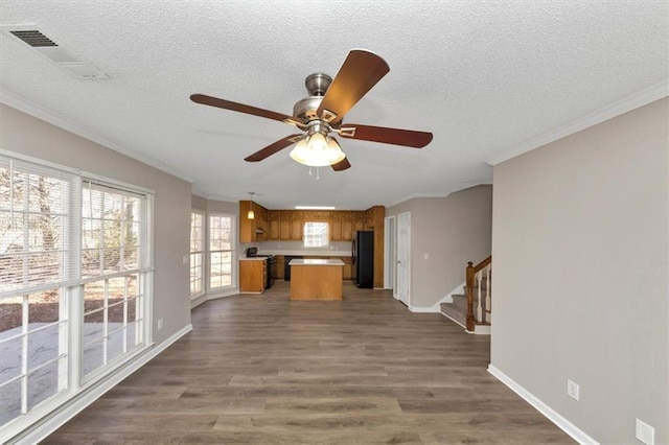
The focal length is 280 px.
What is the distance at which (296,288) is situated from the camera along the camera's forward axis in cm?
627

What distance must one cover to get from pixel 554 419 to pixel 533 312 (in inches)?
31.9

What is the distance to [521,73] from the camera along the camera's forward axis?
1420 mm

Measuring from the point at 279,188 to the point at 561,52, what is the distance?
166 inches

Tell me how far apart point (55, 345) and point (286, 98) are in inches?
109

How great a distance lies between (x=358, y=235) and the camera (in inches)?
298

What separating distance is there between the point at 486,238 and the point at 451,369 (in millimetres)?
3171

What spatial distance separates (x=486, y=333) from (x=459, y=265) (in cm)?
149

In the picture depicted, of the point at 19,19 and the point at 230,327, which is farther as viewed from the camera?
the point at 230,327

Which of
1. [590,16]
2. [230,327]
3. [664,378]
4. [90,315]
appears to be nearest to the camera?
[590,16]

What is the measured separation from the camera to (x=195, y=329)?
4.28 metres

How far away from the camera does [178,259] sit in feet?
12.9

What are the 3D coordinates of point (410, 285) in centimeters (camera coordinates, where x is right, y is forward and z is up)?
(153, 560, -128)

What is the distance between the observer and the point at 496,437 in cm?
208

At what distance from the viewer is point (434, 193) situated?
535 cm

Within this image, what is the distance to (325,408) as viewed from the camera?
7.77 feet

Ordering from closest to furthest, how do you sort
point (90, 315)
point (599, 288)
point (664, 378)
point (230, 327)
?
point (664, 378), point (599, 288), point (90, 315), point (230, 327)

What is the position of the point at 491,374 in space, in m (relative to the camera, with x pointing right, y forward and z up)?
(1.68, 2.97, -1.63)

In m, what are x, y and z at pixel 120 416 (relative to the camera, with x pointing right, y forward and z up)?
(-1.74, 2.26, -1.58)

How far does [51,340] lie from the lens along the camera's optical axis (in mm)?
2299

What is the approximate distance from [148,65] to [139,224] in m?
2.40

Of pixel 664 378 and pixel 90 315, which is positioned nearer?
pixel 664 378
